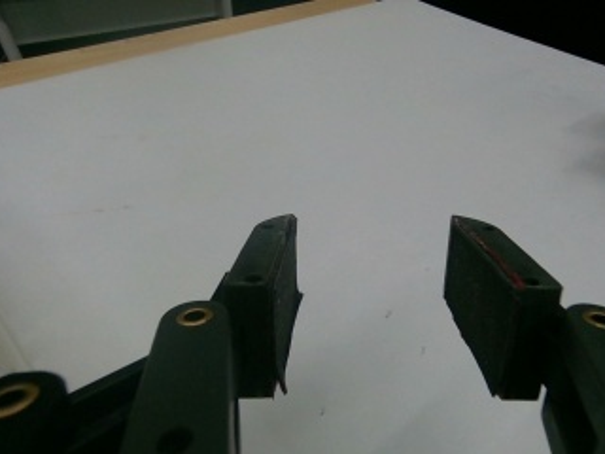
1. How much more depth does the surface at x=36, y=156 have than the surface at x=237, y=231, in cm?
4.2
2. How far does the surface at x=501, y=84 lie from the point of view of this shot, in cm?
36.2
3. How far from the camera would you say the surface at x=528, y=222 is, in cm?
23.2
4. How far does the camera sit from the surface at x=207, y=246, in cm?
21.5
